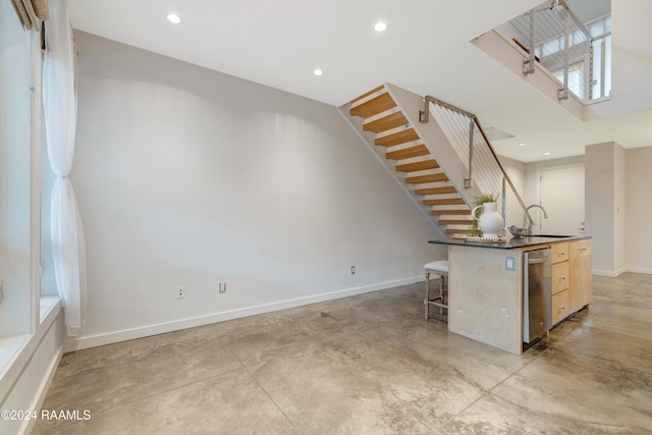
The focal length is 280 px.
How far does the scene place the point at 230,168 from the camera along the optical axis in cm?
311

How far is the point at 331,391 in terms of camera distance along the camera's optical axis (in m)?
1.82

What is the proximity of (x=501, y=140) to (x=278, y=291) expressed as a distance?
5.02 metres

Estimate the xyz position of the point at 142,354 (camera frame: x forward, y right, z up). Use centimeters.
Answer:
(232, -154, -115)

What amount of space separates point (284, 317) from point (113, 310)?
1.64 m

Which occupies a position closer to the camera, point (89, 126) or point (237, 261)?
point (89, 126)

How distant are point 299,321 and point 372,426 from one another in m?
1.67

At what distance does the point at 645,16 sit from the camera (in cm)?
374

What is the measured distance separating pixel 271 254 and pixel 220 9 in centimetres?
241

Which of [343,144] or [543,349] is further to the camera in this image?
[343,144]

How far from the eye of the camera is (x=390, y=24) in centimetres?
227

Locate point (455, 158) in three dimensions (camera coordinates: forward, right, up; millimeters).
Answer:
(3564, 1676, 763)

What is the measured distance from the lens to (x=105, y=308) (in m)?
2.47

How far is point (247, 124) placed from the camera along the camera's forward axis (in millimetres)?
3225

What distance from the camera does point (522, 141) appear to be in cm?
526

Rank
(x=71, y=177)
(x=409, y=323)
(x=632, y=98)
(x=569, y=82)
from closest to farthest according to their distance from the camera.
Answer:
1. (x=71, y=177)
2. (x=409, y=323)
3. (x=632, y=98)
4. (x=569, y=82)

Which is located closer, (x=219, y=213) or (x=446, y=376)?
(x=446, y=376)

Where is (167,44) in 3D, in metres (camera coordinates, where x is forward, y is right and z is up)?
(2.57, -1.47, 1.61)

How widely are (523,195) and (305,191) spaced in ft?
21.4

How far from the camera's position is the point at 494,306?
2.45 meters

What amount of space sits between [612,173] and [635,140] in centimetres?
68

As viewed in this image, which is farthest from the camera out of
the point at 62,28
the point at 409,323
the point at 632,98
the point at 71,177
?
the point at 632,98

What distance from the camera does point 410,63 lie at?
280cm
